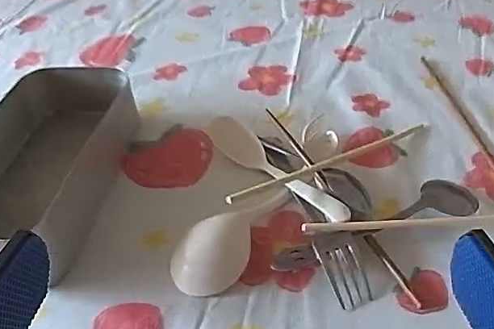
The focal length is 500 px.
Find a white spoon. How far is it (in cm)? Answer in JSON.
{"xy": [214, 251], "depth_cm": 30.6}
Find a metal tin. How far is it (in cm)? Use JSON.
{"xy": [39, 168], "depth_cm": 42.0}
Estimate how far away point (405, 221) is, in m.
0.316
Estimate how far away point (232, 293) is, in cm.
30.5
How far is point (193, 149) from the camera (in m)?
0.426
